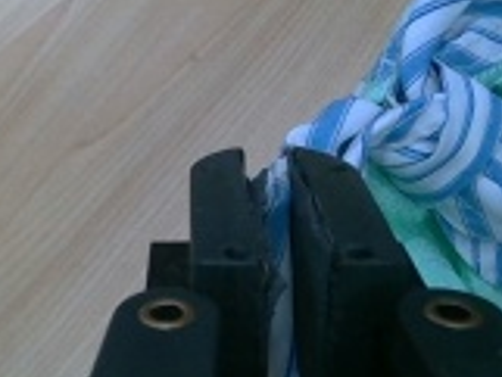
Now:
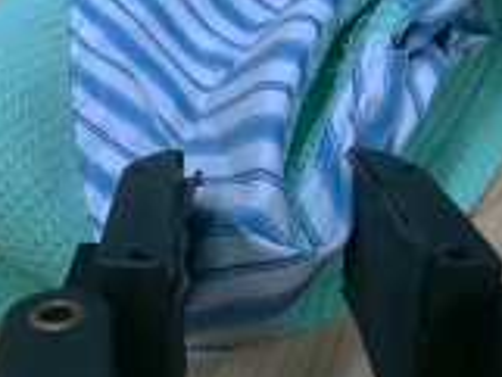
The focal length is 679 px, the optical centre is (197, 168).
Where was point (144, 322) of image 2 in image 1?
on the gripper
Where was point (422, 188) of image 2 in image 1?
on the gripper
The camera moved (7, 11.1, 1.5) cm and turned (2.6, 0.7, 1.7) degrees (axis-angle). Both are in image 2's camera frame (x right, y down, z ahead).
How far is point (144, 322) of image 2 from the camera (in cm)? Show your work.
In image 1: it moves with the camera, so can't triangulate
Estimated depth ≈ 7.6 cm
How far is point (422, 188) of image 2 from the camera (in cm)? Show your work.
In image 1: it moves with the camera, so can't triangulate
Estimated depth ≈ 8.8 cm
